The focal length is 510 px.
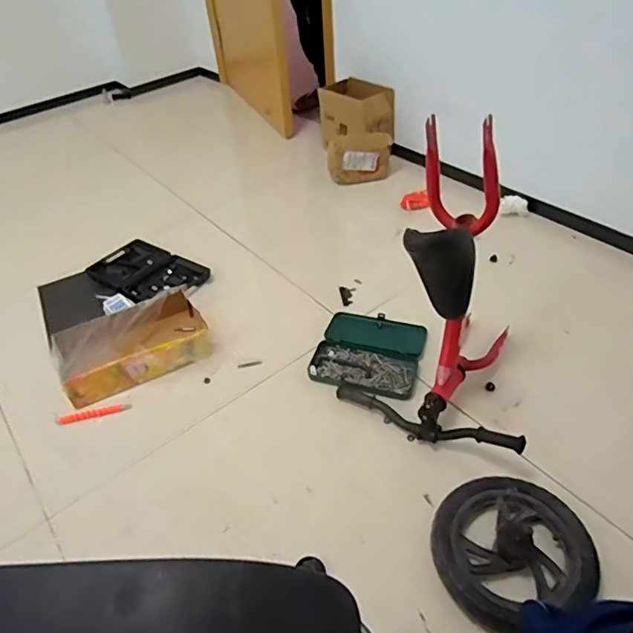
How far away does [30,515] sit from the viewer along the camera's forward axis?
102.2cm

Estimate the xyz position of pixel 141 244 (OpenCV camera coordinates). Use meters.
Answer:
(-0.575, -0.235, 1.661)

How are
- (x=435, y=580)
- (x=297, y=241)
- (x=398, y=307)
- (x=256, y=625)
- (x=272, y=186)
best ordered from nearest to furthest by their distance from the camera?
1. (x=256, y=625)
2. (x=435, y=580)
3. (x=398, y=307)
4. (x=297, y=241)
5. (x=272, y=186)

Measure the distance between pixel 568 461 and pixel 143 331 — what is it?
104.4cm

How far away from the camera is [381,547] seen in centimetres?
91.6

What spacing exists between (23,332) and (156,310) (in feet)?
1.316

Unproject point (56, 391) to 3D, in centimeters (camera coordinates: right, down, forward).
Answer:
(-64.2, 18.5, 125.0)

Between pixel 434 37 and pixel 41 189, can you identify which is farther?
pixel 41 189

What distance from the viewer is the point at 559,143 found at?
1.463 meters

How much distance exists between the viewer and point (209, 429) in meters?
1.144

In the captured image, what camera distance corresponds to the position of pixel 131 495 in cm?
103.9

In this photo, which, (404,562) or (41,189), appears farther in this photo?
(41,189)

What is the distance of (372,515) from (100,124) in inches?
92.21

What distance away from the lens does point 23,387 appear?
126.4cm

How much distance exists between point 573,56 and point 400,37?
2.096 feet

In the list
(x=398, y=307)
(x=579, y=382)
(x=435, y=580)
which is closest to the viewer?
(x=435, y=580)

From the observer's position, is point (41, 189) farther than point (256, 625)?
Yes

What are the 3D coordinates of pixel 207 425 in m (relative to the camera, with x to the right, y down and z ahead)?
(-0.248, 0.248, 1.153)

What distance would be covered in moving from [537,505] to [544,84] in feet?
3.883

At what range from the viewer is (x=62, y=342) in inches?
49.46

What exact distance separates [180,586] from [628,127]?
149.3 cm

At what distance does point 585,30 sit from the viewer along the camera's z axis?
1.301 meters

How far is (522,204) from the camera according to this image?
1.632m
